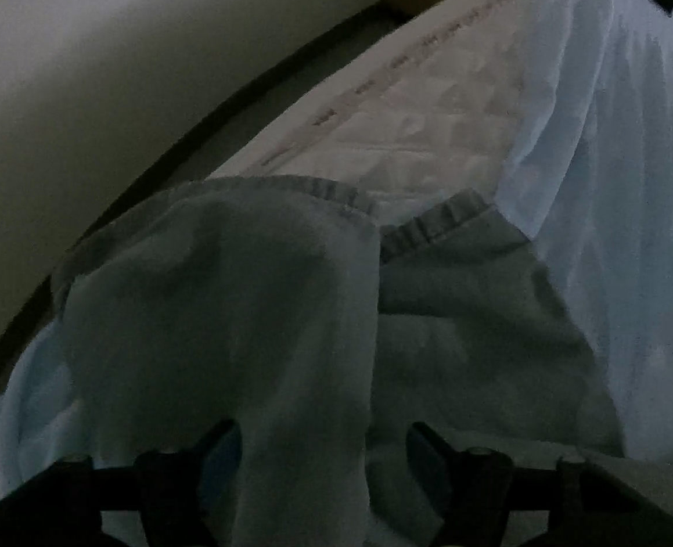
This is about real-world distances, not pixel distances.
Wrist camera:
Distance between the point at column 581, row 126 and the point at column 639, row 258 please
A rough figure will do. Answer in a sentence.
As the crow flies, the point at column 581, row 126 to the point at column 639, row 258 is 14 cm.
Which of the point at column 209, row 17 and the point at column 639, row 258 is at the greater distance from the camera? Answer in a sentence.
For the point at column 209, row 17 versus the point at column 639, row 258, the deeper object is the point at column 209, row 17.
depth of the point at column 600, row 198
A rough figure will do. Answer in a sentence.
The distance between the camera and the point at column 600, row 198 comes out to 33 cm.
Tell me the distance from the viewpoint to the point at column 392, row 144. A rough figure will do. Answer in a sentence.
The distance between the camera and the point at column 392, row 144 comes out to 32 cm.
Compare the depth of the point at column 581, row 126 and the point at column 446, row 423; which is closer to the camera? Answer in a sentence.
Comparing how far the point at column 581, row 126 and the point at column 446, row 423 are from the camera, the nearer is the point at column 446, row 423.
